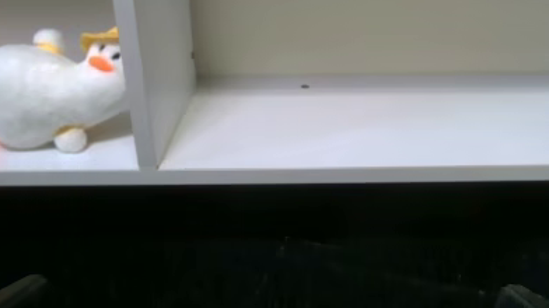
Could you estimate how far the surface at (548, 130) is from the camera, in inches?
14.7 inches.
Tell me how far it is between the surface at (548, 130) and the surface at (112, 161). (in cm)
34.5 centimetres.
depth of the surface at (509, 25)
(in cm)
45.2 centimetres.
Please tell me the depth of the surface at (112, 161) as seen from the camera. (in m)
0.335 metres.
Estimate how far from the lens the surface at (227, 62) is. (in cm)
46.9 centimetres.
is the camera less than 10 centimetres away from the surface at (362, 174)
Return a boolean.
False
